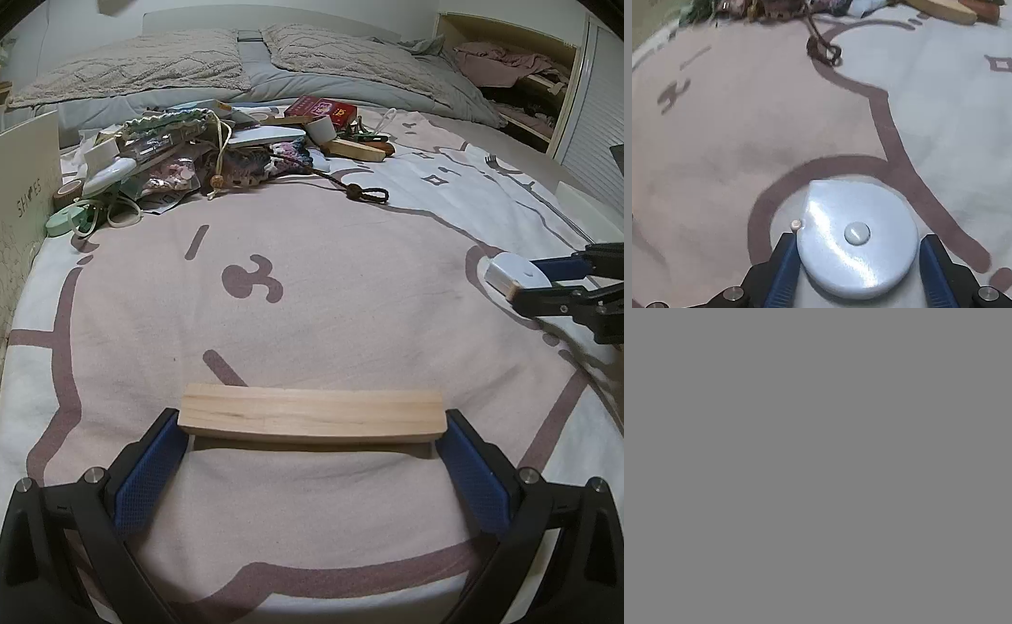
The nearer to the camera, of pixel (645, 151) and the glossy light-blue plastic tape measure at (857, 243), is the glossy light-blue plastic tape measure at (857, 243).
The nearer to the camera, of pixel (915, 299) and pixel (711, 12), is pixel (915, 299).
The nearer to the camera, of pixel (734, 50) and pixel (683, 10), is pixel (734, 50).
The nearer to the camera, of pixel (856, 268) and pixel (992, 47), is pixel (856, 268).
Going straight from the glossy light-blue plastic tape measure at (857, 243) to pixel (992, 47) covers 203 millimetres.
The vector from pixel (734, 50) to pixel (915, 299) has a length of 233 millimetres.
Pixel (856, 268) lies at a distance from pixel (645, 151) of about 166 millimetres.
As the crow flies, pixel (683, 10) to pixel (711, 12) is 77 millimetres.
